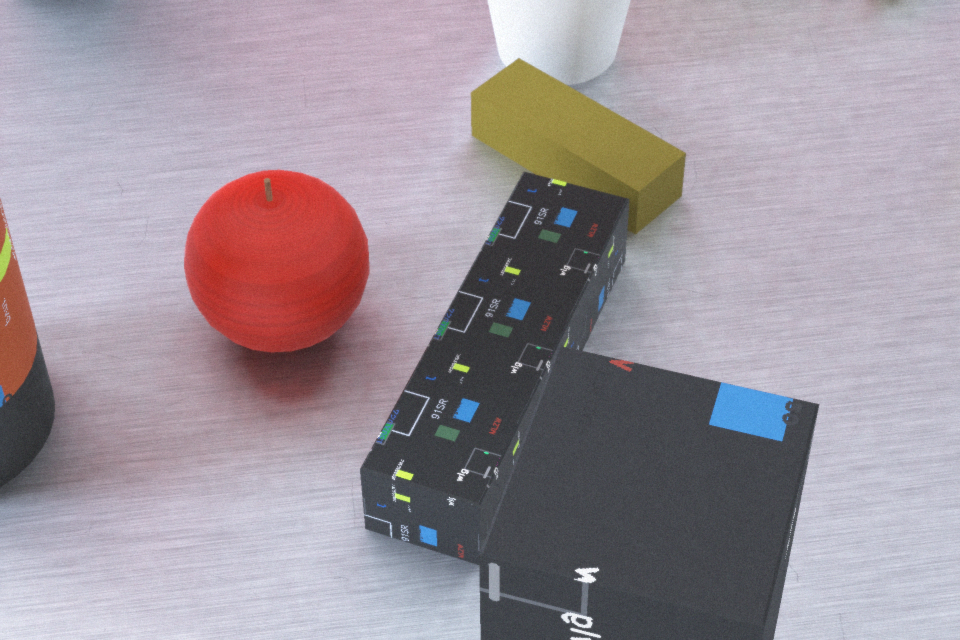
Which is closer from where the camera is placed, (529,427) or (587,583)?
(587,583)

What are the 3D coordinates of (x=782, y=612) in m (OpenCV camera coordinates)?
(0.111, 0.107, 0.681)

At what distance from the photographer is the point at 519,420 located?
0.694 metres

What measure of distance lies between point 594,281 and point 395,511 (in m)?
0.132

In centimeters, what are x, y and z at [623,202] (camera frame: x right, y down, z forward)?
(6.0, -4.9, 77.2)

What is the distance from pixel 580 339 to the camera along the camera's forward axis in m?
0.757

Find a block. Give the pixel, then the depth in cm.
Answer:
(576,140), 81.7 cm

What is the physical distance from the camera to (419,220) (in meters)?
0.821

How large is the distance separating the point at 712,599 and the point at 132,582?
32.0 centimetres

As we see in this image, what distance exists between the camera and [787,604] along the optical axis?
683 mm

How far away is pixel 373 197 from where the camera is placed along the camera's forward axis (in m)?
0.831

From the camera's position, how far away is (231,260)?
723 mm

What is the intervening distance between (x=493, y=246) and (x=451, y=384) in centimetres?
7.5

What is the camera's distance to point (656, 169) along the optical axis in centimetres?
80.4

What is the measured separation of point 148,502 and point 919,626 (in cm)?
29.3

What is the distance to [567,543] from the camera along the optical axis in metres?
0.443

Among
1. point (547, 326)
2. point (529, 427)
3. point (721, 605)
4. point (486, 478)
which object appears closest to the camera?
point (721, 605)

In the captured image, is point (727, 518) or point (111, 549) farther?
point (111, 549)
